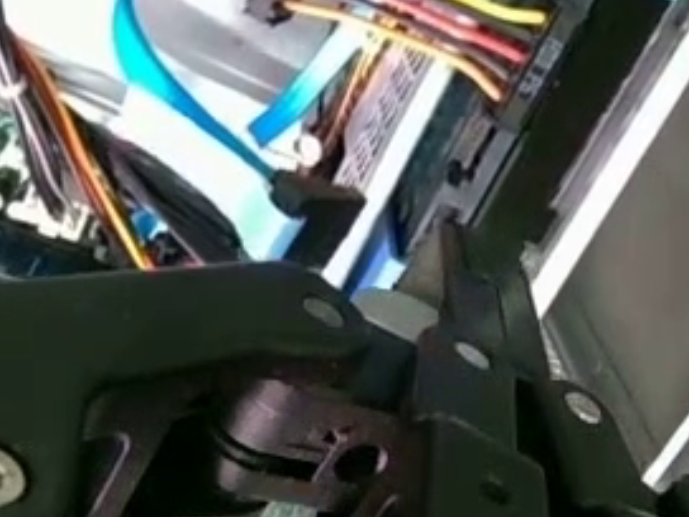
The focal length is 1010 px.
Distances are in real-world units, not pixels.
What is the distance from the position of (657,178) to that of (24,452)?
0.875 feet

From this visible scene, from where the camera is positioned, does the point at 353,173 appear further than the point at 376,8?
Yes

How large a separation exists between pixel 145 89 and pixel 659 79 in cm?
9.3

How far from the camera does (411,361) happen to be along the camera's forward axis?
0.399ft

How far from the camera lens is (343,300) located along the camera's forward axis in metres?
0.123

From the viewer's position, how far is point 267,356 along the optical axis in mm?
108

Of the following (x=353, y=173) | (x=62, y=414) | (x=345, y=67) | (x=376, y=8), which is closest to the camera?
(x=62, y=414)

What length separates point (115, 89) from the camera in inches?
13.38

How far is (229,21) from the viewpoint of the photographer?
33.3 cm

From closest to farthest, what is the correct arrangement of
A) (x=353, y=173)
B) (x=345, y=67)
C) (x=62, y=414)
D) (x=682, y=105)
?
(x=62, y=414) < (x=353, y=173) < (x=345, y=67) < (x=682, y=105)

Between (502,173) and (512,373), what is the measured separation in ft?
0.236

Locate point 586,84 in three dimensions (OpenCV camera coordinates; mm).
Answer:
(45, -32, 188)

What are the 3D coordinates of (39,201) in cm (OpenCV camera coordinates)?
(-9.3, -1.7, 31.3)

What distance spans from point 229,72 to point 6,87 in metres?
0.091

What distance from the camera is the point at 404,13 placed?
0.178 m

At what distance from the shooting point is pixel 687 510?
117 mm

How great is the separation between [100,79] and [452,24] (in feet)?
0.622

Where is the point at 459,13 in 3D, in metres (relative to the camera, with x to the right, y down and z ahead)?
(0.020, -0.042, 0.176)

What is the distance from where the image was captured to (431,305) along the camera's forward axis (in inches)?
5.48

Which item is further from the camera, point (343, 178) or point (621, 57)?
point (343, 178)

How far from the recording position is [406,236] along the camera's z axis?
200 mm

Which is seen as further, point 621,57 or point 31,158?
point 31,158
